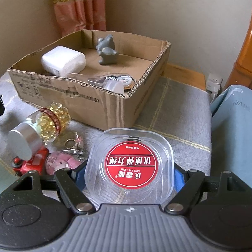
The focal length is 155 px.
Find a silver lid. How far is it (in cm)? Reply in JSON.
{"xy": [26, 140], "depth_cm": 13.1}
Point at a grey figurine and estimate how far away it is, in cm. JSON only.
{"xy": [106, 51], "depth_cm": 30.6}
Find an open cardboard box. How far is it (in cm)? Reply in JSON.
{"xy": [86, 100], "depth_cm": 18.9}
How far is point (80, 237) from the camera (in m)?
0.039
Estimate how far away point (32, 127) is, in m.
0.146
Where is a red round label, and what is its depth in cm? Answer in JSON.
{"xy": [131, 167], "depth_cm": 11.1}
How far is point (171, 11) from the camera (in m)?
0.623
